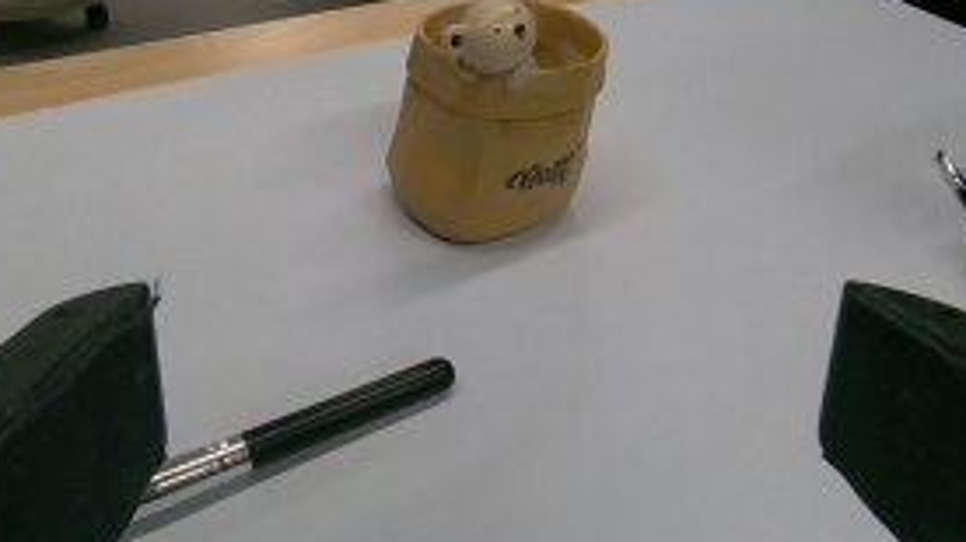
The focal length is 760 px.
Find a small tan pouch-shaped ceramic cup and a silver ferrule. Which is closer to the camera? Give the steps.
Small tan pouch-shaped ceramic cup: pixel (488, 155), depth ≈ 28.9 cm
Silver ferrule: pixel (215, 463), depth ≈ 21.9 cm
Compare the depths: 21.9 < 28.9
Closer to the camera: silver ferrule
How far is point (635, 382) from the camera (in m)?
0.268
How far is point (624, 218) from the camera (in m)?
0.341
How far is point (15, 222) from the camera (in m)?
0.311
